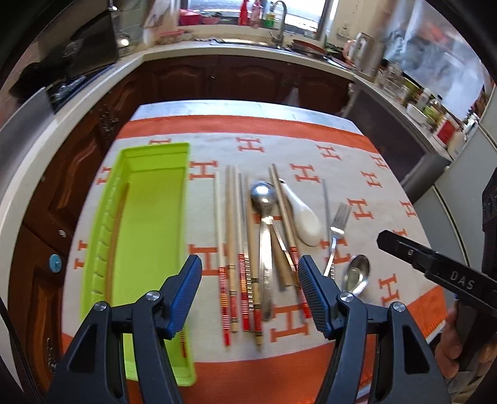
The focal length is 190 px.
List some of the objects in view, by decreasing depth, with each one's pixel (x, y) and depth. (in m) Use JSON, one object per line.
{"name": "wooden chopstick", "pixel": [243, 185], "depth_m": 0.294}
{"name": "metal spoon", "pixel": [263, 196], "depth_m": 0.273}
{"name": "metal fork", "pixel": [336, 231], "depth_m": 0.268}
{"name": "white ceramic spoon", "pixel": [308, 226], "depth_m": 0.252}
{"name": "wooden chopstick", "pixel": [239, 227], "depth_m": 0.251}
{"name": "wooden chopstick", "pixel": [293, 251], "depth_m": 0.232}
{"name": "metal spoon", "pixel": [355, 278], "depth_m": 0.229}
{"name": "green plastic tray", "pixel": [136, 242], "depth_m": 0.217}
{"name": "wooden chopstick", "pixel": [112, 246], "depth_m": 0.203}

